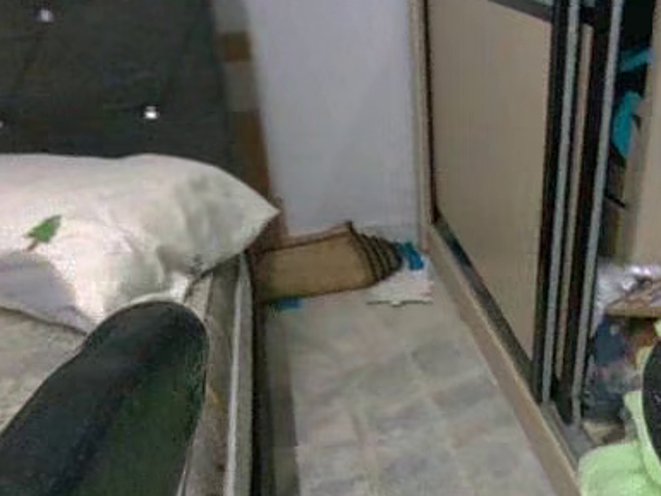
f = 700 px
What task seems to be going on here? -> It isn't clear from this view, as nothing is plainly being handled.
How far into the scene is pixel <642, 314>, counting from the camera? [inches] -> Approx. 36.4 inches
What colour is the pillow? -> The pillow is white or off-white, with a small green patch on it.
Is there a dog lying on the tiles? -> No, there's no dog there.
What is the depth value of the open wardrobe at <584, 155>? [inches] -> Approx. 37.8 inches
